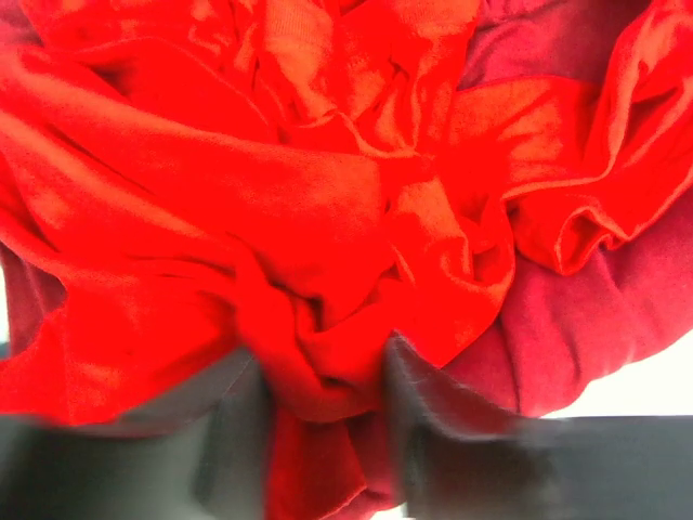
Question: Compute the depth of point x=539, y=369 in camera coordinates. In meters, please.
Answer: 0.133m

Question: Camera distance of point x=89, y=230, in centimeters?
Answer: 12.5cm

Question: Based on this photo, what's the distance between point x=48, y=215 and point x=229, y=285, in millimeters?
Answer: 62mm

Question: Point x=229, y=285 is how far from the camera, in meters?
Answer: 0.122m

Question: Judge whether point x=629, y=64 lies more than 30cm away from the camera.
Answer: no

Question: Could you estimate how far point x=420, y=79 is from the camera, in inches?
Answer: 6.5in

